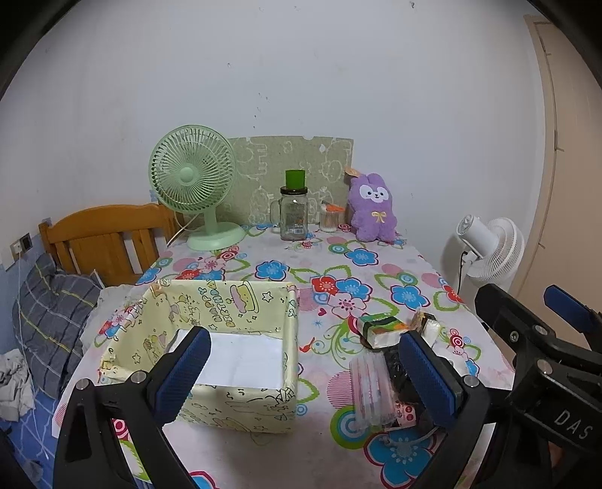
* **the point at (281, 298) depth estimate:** 286 mm.
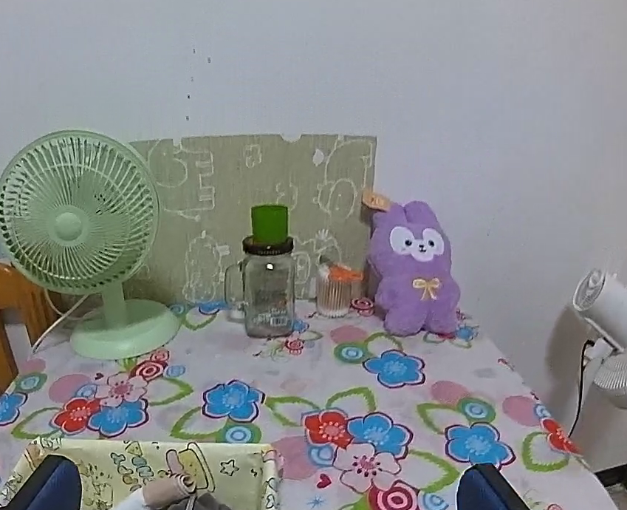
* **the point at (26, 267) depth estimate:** 498 mm.
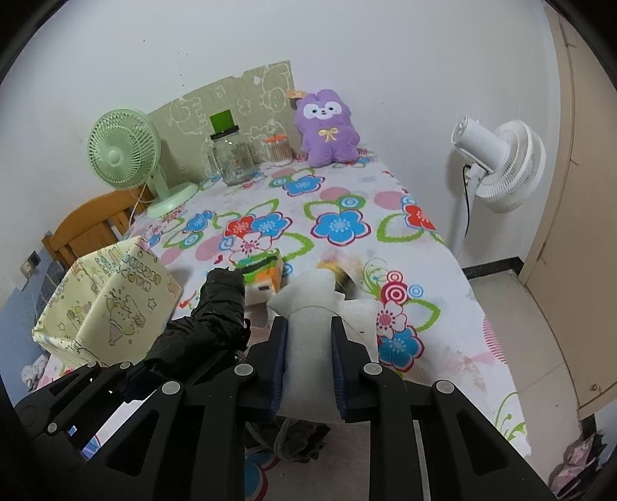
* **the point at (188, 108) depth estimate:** 510 mm.
